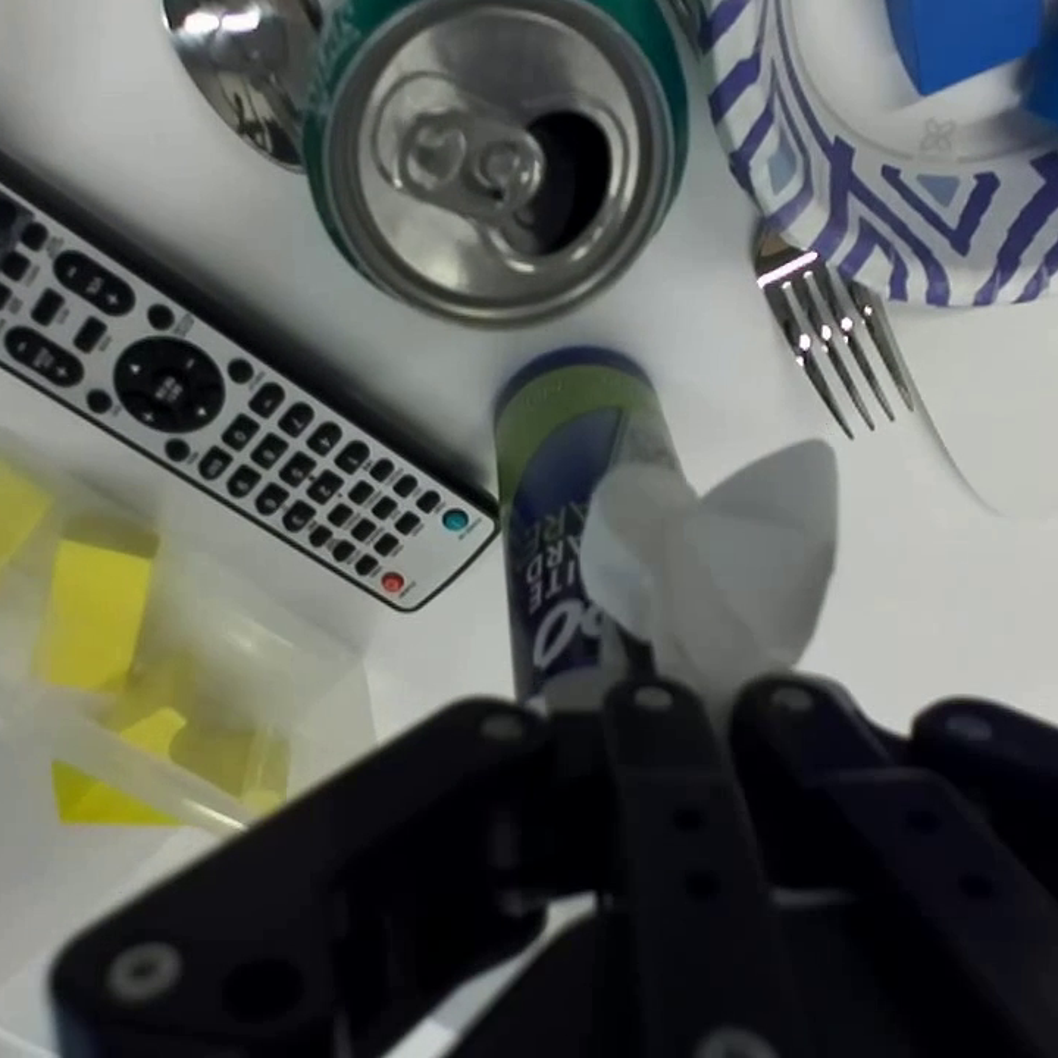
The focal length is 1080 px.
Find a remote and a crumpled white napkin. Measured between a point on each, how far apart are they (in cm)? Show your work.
Remote: pixel (143, 353), depth: about 28.9 cm
Crumpled white napkin: pixel (732, 567), depth: about 15.6 cm
Offset across the image: about 13.5 cm
Depth offset = 28.9 - 15.6 = 13.3 cm
Straight-line distance = sqrt(offset across the image^2 + depth offset^2) = sqrt(13.5^2 + 13.3^2) = 19.0 cm
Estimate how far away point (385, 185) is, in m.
0.165
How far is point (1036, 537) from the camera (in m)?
0.355
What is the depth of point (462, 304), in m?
0.178
